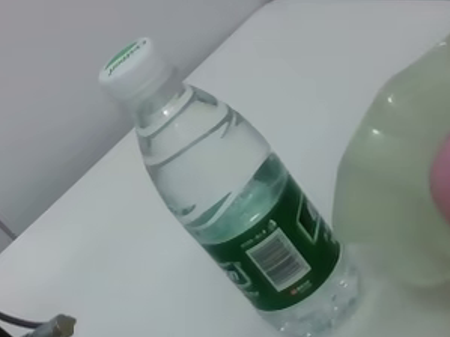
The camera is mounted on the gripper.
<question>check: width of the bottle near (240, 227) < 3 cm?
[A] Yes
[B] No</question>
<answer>B</answer>
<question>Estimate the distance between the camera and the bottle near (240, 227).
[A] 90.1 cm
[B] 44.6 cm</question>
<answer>B</answer>
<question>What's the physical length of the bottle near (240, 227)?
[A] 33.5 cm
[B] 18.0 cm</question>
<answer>B</answer>
